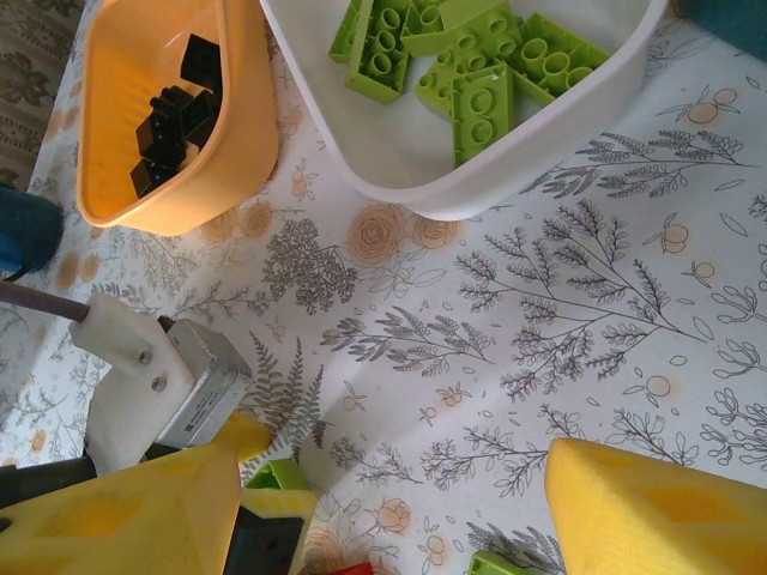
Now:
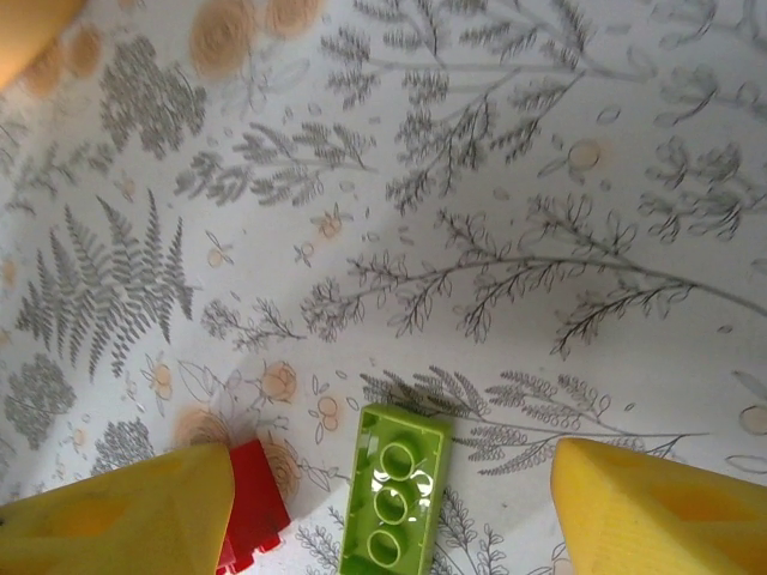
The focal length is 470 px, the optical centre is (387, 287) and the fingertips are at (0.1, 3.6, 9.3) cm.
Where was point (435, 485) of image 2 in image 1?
out of view
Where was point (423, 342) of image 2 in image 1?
[523, 505]
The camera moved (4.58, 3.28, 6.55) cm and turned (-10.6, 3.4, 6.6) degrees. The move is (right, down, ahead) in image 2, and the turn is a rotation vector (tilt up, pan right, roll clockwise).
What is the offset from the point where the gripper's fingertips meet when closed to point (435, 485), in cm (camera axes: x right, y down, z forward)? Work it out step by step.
Same point in image 1: out of view, so can't triangulate
Depth ≈ 15.2 cm
Right of the camera = (x - centre x) × depth / focal length = (435 - 387) × 15.2 / 470 = 1.6 cm
Down from the camera = (y - centre y) × depth / focal length = (485 - 287) × 15.2 / 470 = 6.4 cm
Offset = (right, down, depth) - fingertips = (1.6, 6.4, 15.2) - (0.1, 3.6, 9.3) = (1.5, 2.8, 5.9) cm
Is that point where the fingertips would close? no
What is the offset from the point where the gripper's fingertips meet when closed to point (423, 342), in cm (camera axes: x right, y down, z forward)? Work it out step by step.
Same point in image 1: (523, 505)
Lens distortion: small
With the camera's turn undone = (523, 505) rotated by (10.6, -3.4, -6.6) degrees = (503, 390)
Disparity in x = 503 - 423 = 80 px
Pixels from centre = 503 - 387 = 116 px
Depth = (focal length × move right - pixels from centre × move ahead) / disparity = (470 × 4.58 - 116 × 6.55) / 80 = (2152.6 - 759.8) / 80 = 1392.8 / 80 = 17.4 cm
Right of the camera = (x - centre x) × depth / focal length = (423 - 387) × 17.4 / 470 = 1.3 cm
Down from the camera = (y - centre y) × depth / focal length = (342 - 287) × 17.4 / 470 = 2.0 cm
Offset = (right, down, depth) - fingertips = (1.3, 2.0, 17.4) - (0.1, 3.6, 9.3) = (1.2, -1.6, 8.1) cm
Is that point where the fingertips would close? no
